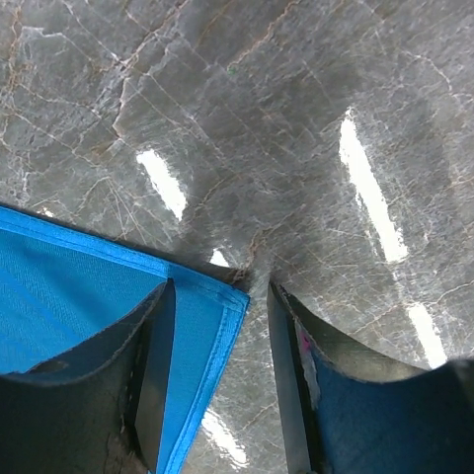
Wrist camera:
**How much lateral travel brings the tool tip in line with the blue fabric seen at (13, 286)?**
0.09 meters left.

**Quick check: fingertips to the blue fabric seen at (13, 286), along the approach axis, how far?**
0.01 meters.

